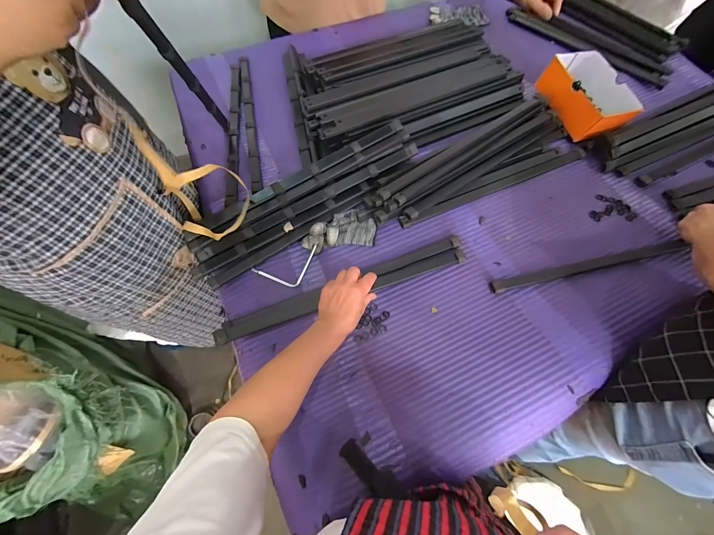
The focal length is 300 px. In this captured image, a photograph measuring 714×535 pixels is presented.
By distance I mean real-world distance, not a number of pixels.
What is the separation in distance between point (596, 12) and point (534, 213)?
0.744 m

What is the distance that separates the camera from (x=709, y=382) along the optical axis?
0.358m

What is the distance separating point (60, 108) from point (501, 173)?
2.330ft

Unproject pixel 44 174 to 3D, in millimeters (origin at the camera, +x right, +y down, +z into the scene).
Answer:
(-372, -110, 357)

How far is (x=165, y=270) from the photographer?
555 millimetres

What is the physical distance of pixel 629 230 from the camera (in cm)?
58.8

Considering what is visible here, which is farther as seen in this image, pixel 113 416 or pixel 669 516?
pixel 669 516

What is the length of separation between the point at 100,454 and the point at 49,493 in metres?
0.110

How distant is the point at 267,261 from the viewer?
544mm

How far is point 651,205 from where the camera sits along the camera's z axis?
618 millimetres

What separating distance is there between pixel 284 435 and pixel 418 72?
2.635ft

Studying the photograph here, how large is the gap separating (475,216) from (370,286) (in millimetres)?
280

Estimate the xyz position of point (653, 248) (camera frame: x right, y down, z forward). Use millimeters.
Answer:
(554, -35, 563)

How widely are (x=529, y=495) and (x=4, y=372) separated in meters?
1.304

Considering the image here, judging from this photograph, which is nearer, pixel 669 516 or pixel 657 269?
pixel 657 269

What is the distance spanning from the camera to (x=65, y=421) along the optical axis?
2.465 feet

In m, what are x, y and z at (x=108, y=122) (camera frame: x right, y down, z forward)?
(-0.349, -0.203, 0.422)

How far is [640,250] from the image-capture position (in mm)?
562

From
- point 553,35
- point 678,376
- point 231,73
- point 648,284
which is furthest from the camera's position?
point 553,35

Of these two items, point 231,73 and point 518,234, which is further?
point 231,73

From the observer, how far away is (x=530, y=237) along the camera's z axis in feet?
1.938

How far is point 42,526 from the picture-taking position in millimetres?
1057

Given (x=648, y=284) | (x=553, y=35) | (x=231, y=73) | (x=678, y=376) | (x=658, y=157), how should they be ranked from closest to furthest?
1. (x=678, y=376)
2. (x=648, y=284)
3. (x=658, y=157)
4. (x=231, y=73)
5. (x=553, y=35)
